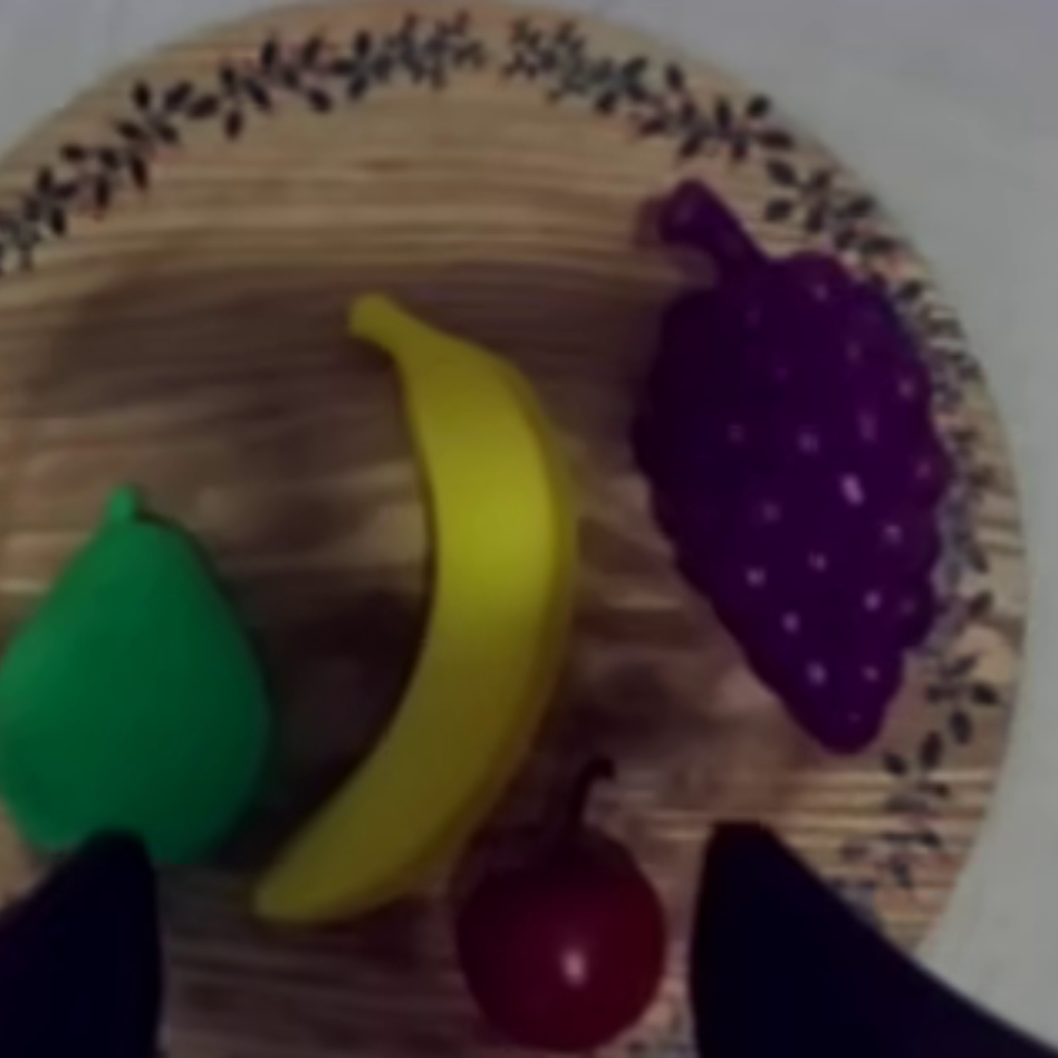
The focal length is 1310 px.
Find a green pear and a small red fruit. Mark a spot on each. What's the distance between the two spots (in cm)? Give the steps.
Green pear: at (125, 698), depth ~ 27.0 cm
Small red fruit: at (564, 942), depth ~ 27.3 cm
Offset in the image plane ~ 10.7 cm
Depth offset = 27.3 - 27.0 = 0.3 cm
Total distance = sqrt(offset in the image plane**2 + depth offset**2) = sqrt(10.7**2 + 0.3**2) = 10.7 cm
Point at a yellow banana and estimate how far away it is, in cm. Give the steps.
Location: (470, 654)
Edges: (391, 899), (478, 347)
Size in pixels = sqrt((478 - 391)**2 + (899 - 347)**2) = 559 px
Real size ~ 12.7 cm
Distance = focal length * real size / size in pixels = 1310 * 12.7 / 559 = 29.8 cm
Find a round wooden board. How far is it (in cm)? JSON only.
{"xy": [222, 366], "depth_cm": 31.4}
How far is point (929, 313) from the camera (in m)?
0.30
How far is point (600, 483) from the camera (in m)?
0.31
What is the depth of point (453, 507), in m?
0.28
